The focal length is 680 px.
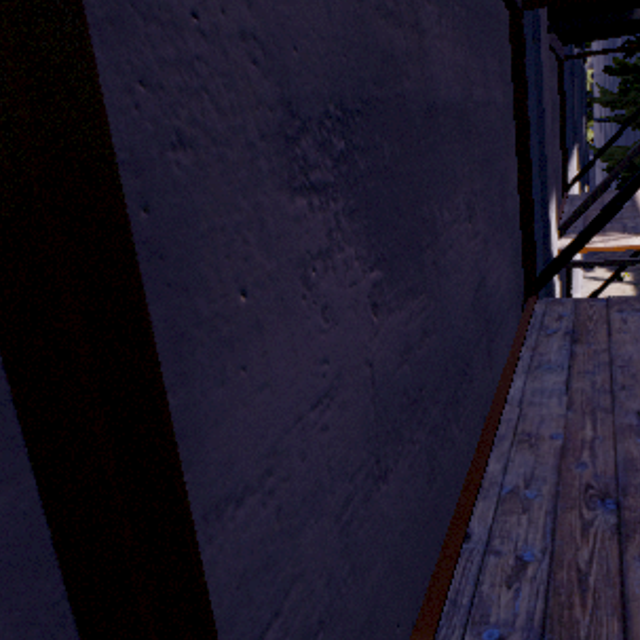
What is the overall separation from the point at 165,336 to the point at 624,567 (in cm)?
166

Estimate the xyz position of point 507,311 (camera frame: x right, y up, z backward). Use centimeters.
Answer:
(124, 6, -438)

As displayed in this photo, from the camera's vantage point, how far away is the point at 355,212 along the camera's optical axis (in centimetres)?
171

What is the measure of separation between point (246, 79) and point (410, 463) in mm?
1340

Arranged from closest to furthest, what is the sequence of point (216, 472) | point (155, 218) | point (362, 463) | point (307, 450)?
point (155, 218) → point (216, 472) → point (307, 450) → point (362, 463)

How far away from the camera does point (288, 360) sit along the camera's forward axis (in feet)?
4.35

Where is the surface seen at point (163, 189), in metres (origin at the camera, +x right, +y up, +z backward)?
(-0.22, 0.19, -0.97)

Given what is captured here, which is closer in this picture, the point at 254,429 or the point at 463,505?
the point at 254,429

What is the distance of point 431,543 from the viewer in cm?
235

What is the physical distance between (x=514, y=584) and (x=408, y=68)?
1651 mm

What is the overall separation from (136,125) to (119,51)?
3.6 inches

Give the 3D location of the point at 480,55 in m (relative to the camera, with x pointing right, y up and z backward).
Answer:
(0.87, 1.41, -3.59)

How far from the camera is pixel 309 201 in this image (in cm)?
144

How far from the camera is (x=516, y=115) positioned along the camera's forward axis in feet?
15.0

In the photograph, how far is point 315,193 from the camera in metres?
1.47

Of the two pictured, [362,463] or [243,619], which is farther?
[362,463]

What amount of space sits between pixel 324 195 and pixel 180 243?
582mm

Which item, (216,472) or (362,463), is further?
(362,463)

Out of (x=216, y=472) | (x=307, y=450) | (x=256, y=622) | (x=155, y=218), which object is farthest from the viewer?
(x=307, y=450)

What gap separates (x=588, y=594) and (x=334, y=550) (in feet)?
2.80

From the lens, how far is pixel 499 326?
400 centimetres

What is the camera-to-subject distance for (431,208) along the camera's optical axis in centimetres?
247

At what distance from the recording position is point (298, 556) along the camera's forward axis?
135cm
